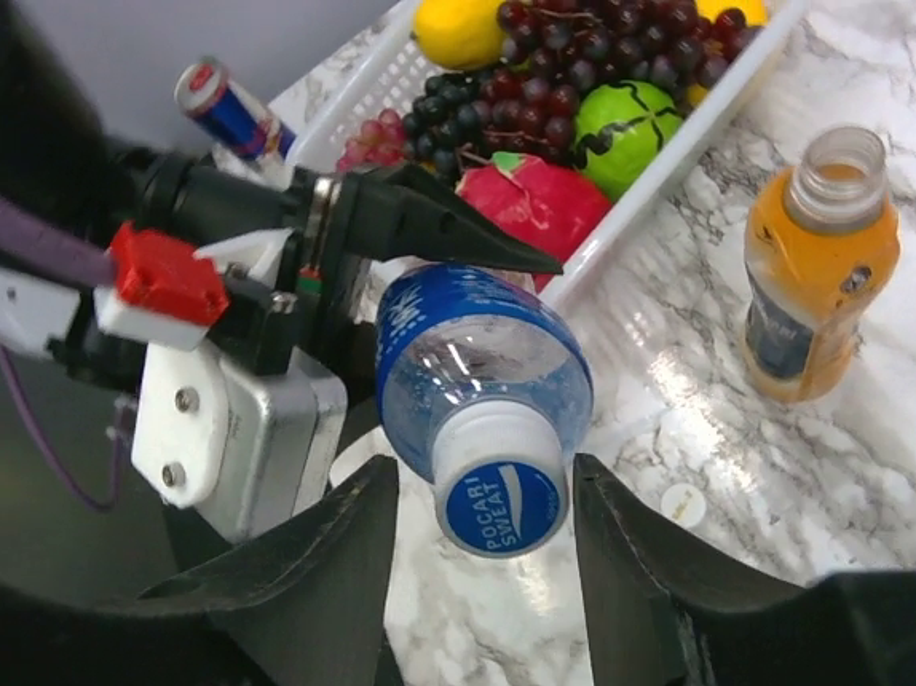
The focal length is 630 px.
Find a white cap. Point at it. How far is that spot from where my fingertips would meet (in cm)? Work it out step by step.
Where the fingertips would meet: at (484, 469), depth ≈ 14.9 cm
White cap: at (497, 450), depth ≈ 13.2 cm
Ahead = object depth - fingertip depth = 13.2 - 14.9 = -1.7 cm
Right of the fingertips ≈ 0.3 cm
Down from the fingertips ≈ -0.6 cm
Total distance = sqrt(ahead^2 + right^2 + down^2) = sqrt((-1.7)^2 + 0.3^2 + (-0.6)^2) = 1.8 cm
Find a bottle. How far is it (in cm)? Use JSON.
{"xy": [822, 224], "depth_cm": 23.0}
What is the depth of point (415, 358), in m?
0.168
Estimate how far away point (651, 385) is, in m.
0.438
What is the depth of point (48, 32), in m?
0.566
